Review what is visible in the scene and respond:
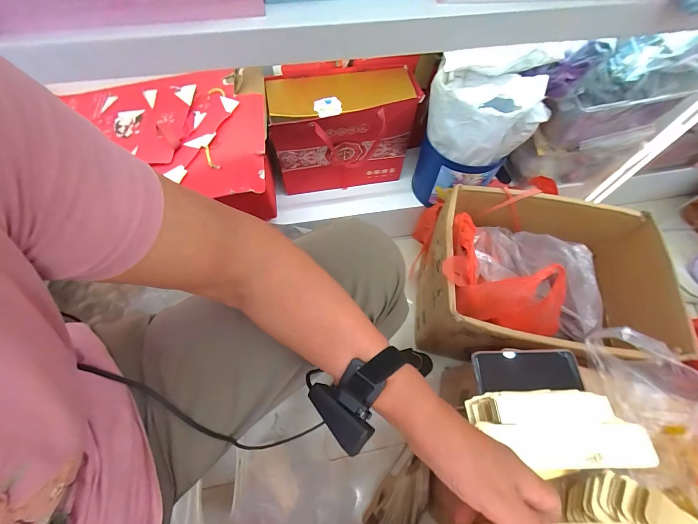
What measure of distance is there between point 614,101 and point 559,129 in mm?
99

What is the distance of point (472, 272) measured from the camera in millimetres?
578

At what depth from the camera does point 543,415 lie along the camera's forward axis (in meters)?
0.373

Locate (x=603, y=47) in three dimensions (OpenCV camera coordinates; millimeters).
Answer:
(449, -378, 529)

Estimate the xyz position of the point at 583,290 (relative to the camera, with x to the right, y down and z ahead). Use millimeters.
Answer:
(426, 53, 546)

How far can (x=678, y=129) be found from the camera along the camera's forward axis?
0.711 metres

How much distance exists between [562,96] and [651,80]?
0.518 feet

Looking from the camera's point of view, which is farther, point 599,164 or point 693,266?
point 693,266

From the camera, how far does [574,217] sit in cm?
68.1

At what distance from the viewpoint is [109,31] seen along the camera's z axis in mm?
385

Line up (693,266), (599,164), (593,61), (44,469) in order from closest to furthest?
(44,469) → (593,61) → (599,164) → (693,266)

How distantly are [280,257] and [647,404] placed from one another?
0.566 metres

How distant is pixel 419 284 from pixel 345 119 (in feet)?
1.513

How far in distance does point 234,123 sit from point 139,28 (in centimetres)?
17.4

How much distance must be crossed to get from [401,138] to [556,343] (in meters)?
0.527

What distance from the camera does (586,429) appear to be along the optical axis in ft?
1.201

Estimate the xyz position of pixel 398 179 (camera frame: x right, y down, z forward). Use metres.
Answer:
(0.140, -0.236, 0.856)

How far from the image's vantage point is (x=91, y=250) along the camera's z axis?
17.3 centimetres

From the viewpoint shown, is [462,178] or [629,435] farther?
[462,178]

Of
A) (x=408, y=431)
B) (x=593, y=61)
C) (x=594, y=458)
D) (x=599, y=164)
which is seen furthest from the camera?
(x=599, y=164)

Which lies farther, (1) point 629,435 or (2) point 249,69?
(2) point 249,69

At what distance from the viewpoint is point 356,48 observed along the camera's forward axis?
0.443m

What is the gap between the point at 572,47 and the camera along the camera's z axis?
1.688 feet
